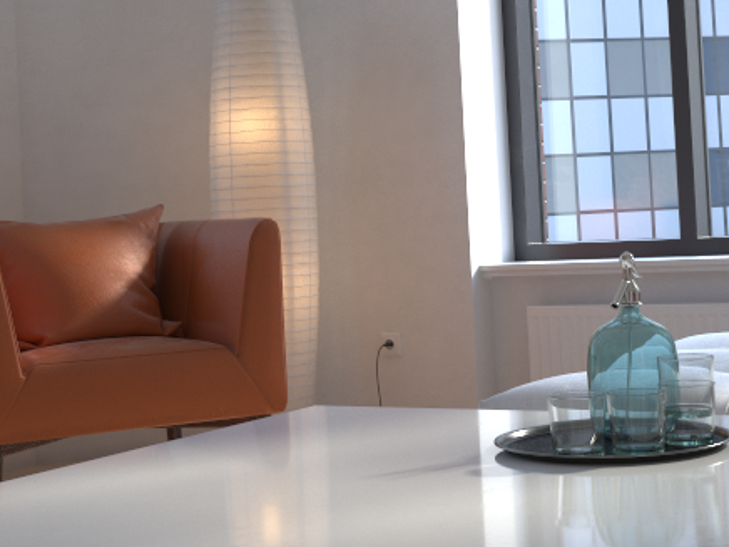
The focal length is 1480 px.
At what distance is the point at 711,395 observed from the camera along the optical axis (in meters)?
2.02

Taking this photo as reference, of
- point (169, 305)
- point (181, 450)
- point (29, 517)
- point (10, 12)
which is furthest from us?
point (10, 12)

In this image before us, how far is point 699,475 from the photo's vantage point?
5.94 ft

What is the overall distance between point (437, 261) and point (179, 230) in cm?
96

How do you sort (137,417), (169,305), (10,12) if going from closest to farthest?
1. (137,417)
2. (169,305)
3. (10,12)

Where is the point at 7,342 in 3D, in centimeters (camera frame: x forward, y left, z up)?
(378, 90, -17)

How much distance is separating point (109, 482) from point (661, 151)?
3.48 m

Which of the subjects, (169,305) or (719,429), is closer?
(719,429)

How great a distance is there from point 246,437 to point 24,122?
9.92ft

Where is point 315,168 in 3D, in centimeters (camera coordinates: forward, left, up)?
(531, 18, 38)

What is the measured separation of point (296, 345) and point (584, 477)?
3029 mm

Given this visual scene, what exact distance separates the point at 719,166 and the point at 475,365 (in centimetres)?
107

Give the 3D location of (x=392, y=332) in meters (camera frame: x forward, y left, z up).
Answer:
(5.18, -0.10, -0.20)

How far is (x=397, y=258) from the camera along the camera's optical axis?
515cm

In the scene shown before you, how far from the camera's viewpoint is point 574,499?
5.60ft

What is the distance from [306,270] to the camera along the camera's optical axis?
484 centimetres

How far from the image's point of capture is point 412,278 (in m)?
5.13

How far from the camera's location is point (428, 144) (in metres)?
5.06

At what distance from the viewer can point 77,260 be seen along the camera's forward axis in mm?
4220

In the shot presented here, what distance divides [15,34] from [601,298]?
86.1 inches

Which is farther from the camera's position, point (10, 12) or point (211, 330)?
point (10, 12)

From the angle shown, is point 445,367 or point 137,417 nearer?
point 137,417

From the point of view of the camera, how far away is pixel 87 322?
413 cm
